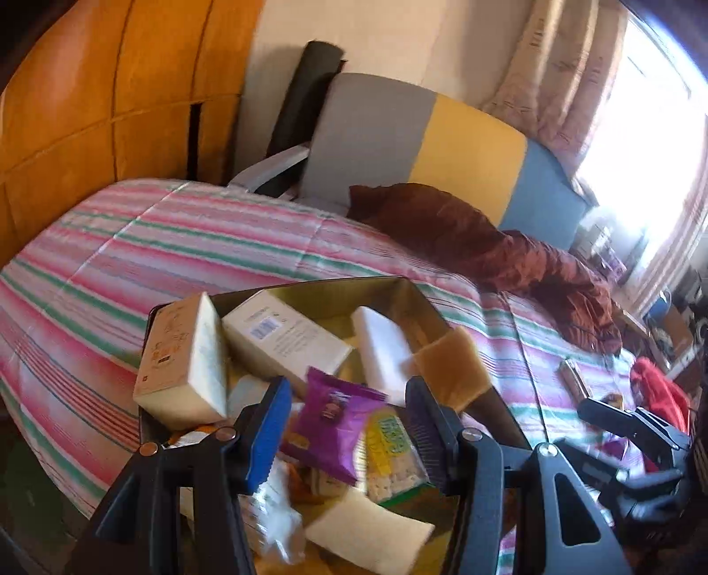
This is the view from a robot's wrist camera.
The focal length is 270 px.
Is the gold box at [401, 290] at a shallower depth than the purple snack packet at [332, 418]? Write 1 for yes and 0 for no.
0
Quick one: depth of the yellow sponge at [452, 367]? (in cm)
20.6 centimeters
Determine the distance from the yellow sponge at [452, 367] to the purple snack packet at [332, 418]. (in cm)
11.0 centimeters
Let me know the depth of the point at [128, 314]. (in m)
0.236 meters
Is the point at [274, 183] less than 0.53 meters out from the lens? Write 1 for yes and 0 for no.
0
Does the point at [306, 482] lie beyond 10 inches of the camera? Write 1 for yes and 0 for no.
0
